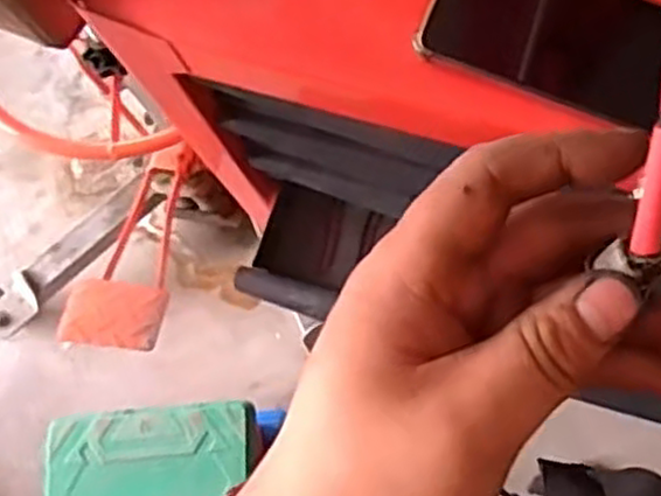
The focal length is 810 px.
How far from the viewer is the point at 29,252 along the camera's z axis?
5.091 feet

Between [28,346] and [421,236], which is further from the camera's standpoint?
[28,346]

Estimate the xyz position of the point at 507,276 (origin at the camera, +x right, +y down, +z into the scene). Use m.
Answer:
(0.052, 0.008, 0.230)

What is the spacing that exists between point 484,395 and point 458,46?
262mm

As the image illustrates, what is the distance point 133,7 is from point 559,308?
0.335 m

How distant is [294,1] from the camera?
46.3cm

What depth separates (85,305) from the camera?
3.626ft

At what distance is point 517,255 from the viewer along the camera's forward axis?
230 mm

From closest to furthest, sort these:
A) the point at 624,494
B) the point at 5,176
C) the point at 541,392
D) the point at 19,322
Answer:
1. the point at 541,392
2. the point at 624,494
3. the point at 19,322
4. the point at 5,176

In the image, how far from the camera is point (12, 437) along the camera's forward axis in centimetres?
149.3

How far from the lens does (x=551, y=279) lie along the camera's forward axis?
0.234 m

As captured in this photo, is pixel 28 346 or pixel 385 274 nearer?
pixel 385 274

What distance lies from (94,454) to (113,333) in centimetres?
27.0

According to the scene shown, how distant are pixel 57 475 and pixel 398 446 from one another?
1.152 metres

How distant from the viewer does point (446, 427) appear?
198mm

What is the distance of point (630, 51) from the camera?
1.342 ft

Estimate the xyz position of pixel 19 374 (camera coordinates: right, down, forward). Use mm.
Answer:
(-517, 211, 1500)

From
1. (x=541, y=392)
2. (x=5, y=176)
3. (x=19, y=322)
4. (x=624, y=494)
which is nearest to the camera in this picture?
(x=541, y=392)

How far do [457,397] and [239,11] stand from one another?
0.323 meters

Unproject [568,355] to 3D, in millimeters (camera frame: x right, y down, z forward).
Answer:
(62, 28, 205)

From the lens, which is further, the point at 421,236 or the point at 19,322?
the point at 19,322

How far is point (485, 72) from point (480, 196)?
0.697 feet

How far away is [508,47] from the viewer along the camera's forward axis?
1.370 feet
